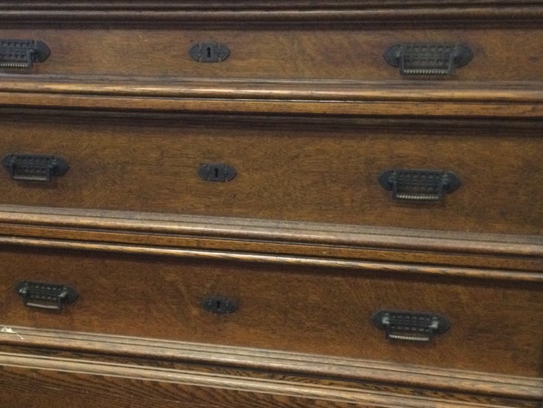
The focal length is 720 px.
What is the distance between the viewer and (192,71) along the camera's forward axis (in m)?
1.26

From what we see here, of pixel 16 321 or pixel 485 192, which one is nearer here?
pixel 485 192

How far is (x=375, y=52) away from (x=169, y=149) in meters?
0.40

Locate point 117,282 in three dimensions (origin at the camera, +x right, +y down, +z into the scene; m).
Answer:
(-0.30, 0.15, 1.39)

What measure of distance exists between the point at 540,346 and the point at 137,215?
2.49 ft

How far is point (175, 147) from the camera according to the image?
1.31m

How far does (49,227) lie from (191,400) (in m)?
0.43

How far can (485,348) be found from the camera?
127 centimetres

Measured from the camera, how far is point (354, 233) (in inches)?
50.0

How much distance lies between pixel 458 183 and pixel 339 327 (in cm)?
33

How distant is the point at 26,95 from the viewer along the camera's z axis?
51.8 inches

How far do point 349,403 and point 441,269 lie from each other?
0.98 ft

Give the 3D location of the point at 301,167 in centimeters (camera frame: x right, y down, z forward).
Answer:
(5, -6, 127)

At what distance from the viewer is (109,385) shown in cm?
140

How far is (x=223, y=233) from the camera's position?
1306 mm

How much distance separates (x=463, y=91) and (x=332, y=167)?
0.25m

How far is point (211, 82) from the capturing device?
126 centimetres

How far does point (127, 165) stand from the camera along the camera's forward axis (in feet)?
4.38

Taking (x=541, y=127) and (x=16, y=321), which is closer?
(x=541, y=127)

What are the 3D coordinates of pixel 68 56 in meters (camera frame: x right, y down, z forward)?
(-0.37, -0.26, 1.31)
